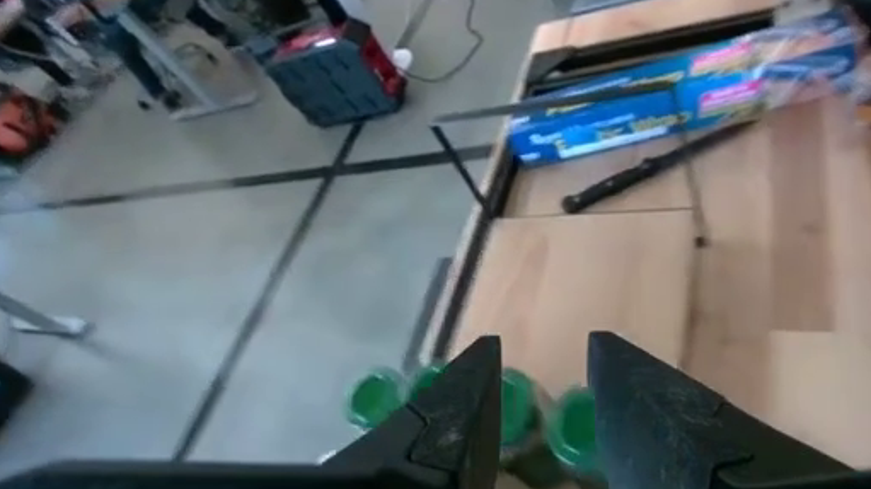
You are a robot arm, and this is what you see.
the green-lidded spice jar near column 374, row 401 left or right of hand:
Left
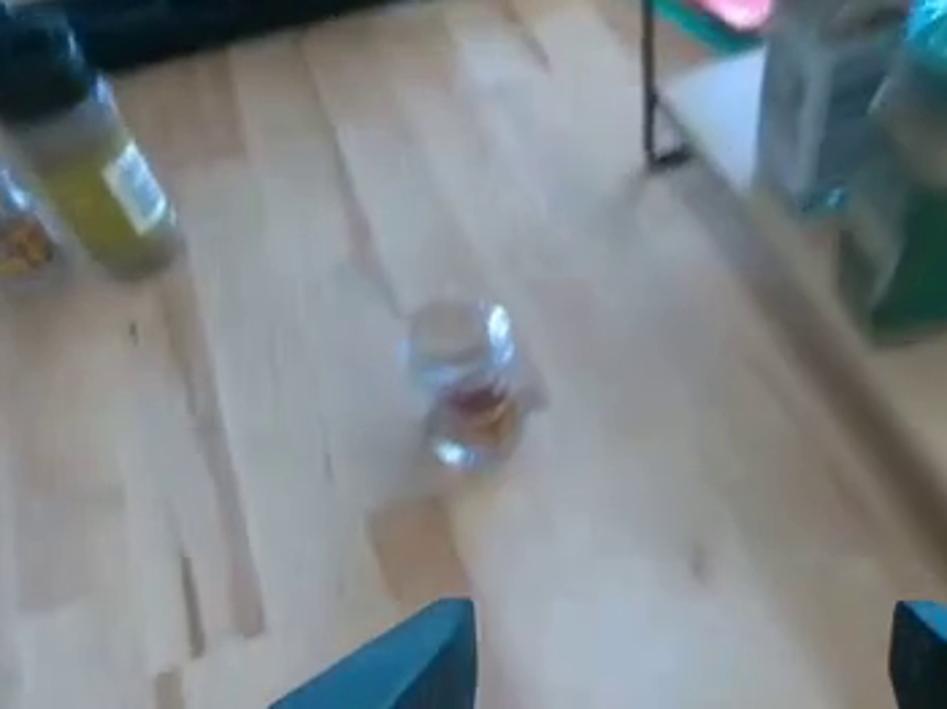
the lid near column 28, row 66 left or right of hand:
Left
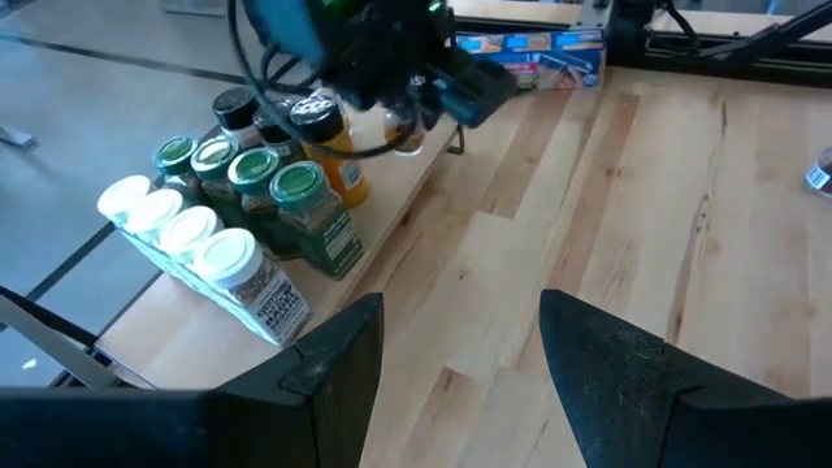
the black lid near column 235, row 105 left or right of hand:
Left
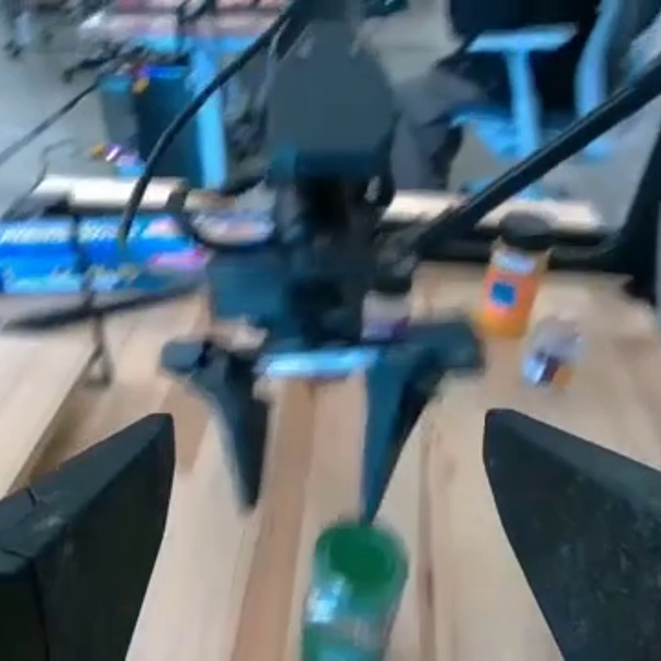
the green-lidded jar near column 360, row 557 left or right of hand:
Right
